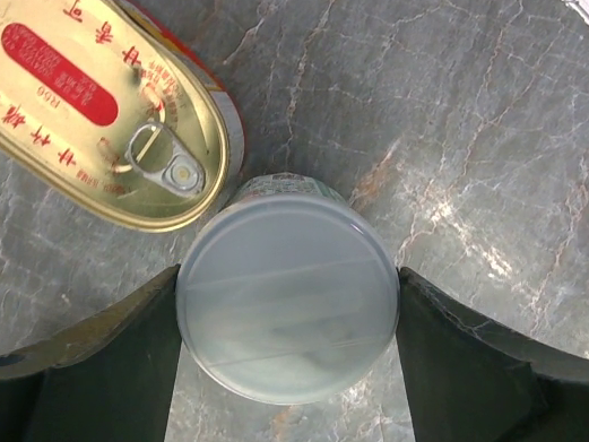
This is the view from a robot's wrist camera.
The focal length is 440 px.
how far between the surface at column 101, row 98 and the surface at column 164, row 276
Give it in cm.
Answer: I'd say 7.7cm.
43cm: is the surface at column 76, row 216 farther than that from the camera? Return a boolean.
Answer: false
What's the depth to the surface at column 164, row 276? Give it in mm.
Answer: About 134mm from the camera.
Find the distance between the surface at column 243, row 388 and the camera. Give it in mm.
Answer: I'd say 137mm.
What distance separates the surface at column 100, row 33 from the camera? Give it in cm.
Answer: Looks like 15.9cm.
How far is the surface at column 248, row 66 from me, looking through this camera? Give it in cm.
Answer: Maybe 19.5cm.
